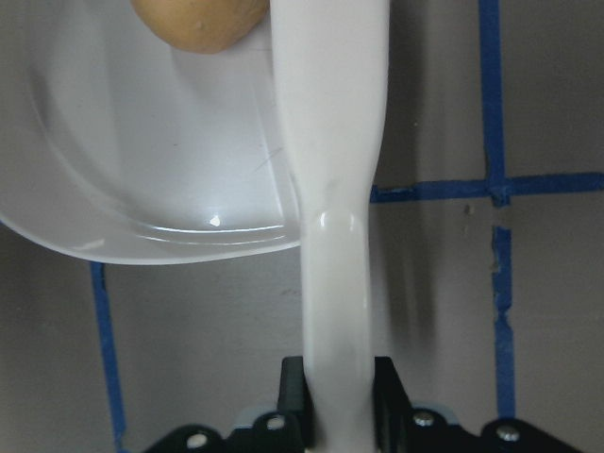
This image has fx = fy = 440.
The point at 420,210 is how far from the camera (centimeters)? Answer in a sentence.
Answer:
From the lens, the point at 420,210 is about 24.3 centimeters away.
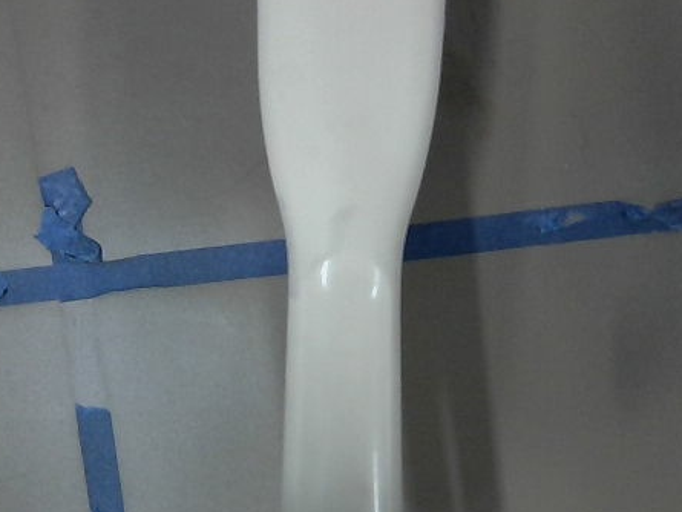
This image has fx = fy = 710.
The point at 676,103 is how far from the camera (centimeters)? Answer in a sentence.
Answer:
From the lens, the point at 676,103 is about 19.7 centimeters away.
